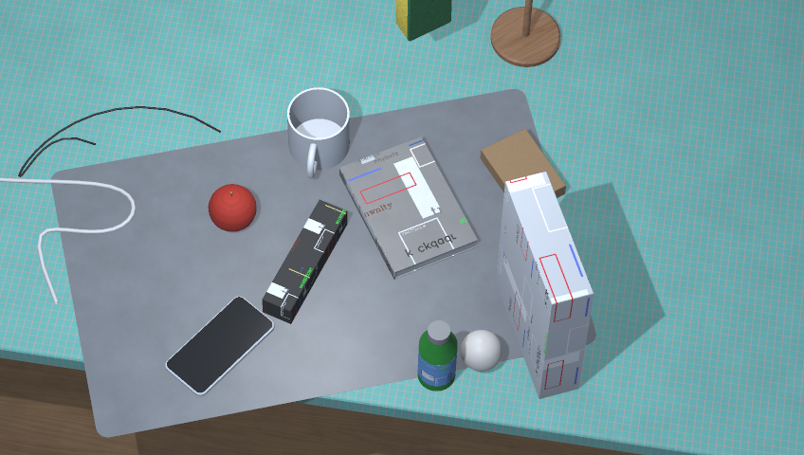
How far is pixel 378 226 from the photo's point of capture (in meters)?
3.637

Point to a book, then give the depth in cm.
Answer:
(408, 208), 365.2 cm

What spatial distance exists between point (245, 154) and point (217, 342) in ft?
1.020

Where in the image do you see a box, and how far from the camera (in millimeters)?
[304,262], 3584 millimeters

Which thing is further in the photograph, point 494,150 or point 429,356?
point 494,150

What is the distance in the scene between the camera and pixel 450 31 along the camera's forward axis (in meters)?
3.830

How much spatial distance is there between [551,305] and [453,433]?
0.922m

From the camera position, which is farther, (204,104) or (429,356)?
(204,104)

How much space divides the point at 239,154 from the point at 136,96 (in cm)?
18.1

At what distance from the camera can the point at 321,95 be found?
3.690 metres

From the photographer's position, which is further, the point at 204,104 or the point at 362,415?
the point at 362,415

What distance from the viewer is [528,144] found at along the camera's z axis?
370.3 cm

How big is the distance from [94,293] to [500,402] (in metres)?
0.583

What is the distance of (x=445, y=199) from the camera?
144.10 inches

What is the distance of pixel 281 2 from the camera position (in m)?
3.852

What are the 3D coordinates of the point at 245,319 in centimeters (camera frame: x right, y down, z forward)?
(-21.6, 12.7, 357.1)

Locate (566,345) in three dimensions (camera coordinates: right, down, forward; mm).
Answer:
(216, 155, 3408)

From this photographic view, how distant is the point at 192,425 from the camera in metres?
4.185

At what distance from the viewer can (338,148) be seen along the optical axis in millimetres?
3675
